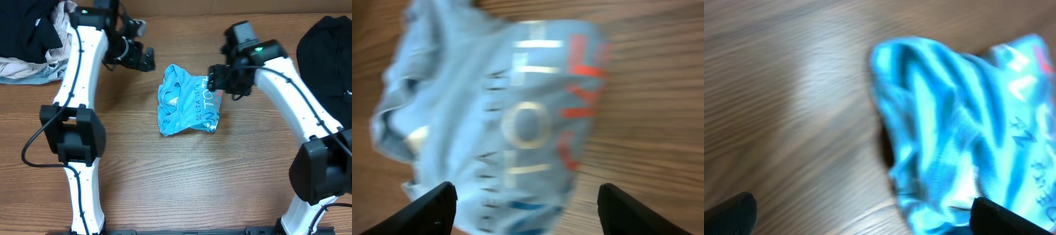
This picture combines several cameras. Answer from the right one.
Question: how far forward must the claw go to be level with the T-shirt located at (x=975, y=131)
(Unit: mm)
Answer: 101 millimeters from the fingertips.

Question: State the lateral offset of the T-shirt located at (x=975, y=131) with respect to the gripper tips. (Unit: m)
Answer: About 0.096 meters to the right.

